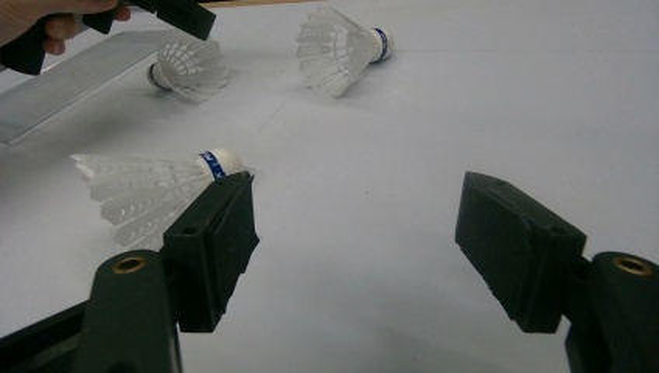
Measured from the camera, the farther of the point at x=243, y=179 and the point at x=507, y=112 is the point at x=507, y=112.
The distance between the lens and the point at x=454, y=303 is 13.1 cm.
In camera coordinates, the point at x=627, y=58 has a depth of 23.0 cm.
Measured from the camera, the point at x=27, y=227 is 21.3 cm away.
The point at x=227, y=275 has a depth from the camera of 7.7 cm.
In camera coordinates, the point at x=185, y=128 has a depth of 26.8 cm.
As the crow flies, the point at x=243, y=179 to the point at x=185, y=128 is 20.1 cm.
